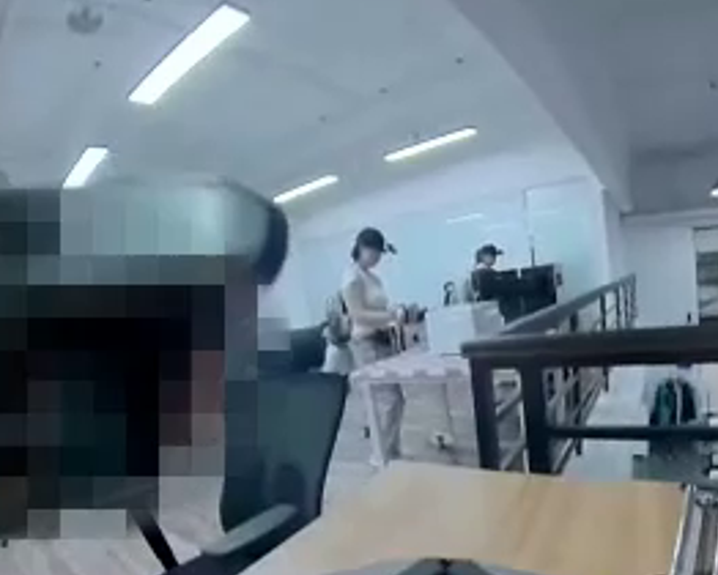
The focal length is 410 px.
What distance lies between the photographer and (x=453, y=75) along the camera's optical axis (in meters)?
4.316

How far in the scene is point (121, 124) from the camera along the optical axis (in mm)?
4391

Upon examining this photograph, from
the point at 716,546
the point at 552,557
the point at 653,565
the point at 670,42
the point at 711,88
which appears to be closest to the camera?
the point at 716,546

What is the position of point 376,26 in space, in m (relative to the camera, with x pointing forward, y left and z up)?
(3.475, -0.077, 2.327)

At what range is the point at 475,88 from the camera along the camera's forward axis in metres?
4.555

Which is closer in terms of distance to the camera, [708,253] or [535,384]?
[535,384]

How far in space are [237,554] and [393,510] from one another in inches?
12.42

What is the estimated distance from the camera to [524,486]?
699mm

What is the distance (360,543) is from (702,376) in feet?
23.058

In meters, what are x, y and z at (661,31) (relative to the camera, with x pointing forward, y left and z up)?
(2.866, -2.559, 2.456)

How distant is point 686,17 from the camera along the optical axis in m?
2.604

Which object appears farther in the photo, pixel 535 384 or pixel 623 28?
pixel 623 28

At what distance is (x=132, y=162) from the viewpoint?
5289 mm

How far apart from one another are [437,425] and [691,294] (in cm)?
507.5

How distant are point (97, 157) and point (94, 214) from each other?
4.357 metres

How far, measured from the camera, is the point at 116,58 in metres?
3.334

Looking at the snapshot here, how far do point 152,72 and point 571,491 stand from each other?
10.150 feet

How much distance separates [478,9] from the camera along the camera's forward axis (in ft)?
4.377

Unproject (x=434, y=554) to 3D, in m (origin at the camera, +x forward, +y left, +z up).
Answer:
(0.552, -0.103, -0.414)

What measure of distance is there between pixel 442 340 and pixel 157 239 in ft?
7.492

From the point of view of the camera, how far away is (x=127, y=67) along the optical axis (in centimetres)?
348.0

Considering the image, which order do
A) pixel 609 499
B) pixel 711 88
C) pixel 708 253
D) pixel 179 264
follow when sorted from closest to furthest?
pixel 179 264 → pixel 609 499 → pixel 711 88 → pixel 708 253
